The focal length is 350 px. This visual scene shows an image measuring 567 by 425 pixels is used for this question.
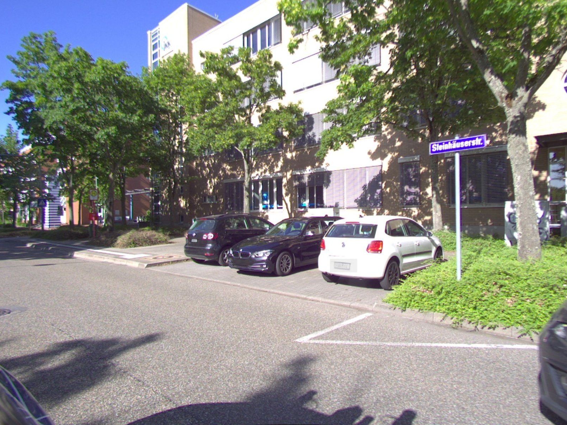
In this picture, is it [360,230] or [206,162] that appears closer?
[360,230]

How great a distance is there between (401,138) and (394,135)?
484mm

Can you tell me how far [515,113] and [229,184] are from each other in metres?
23.6

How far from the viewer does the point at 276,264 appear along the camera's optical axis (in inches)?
346

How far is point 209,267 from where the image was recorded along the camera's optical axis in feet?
36.2

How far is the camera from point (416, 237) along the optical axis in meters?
7.77

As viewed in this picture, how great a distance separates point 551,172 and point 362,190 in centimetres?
871

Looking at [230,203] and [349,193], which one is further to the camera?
[230,203]

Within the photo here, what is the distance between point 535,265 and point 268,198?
20957mm

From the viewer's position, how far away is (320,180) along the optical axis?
21.9 metres

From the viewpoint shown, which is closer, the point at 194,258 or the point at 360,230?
the point at 360,230

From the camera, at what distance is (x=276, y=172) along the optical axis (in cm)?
2480

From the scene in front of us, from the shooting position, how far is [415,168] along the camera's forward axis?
1781 centimetres

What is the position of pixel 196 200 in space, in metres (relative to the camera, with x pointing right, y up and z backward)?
(-7.75, 1.07, -31.70)

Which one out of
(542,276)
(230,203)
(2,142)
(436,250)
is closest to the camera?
(542,276)

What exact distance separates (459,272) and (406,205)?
12.9 metres

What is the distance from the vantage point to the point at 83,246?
1989 centimetres

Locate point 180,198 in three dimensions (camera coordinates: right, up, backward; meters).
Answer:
(-9.39, 1.20, -32.57)

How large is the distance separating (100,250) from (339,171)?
13.4 meters

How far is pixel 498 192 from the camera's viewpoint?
50.1ft

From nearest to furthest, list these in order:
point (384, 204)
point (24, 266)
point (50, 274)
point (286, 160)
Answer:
point (50, 274), point (24, 266), point (384, 204), point (286, 160)

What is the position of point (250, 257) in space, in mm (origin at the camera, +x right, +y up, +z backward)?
(-841, -1103, -9031)

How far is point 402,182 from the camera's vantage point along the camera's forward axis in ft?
60.3
